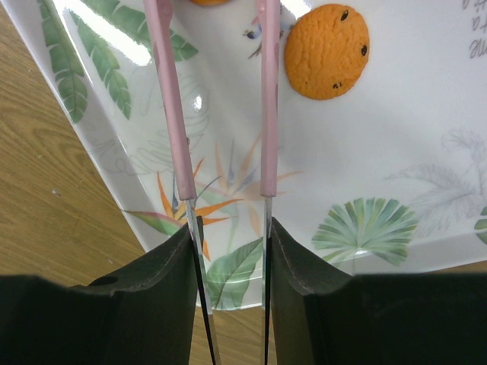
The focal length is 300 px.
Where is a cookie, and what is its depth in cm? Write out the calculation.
Pixel: (327, 49)
Endpoints: (286, 44), (368, 60)
Apparent span = √((368 - 286)² + (60 - 44)²) = 84 px
Physical span ≈ 4.0 cm
Depth = focal length × physical span / apparent span = 300 × 4.0 / 84 = 14.3 cm
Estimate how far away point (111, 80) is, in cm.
15.4
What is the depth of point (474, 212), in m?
0.20
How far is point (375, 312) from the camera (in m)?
0.03
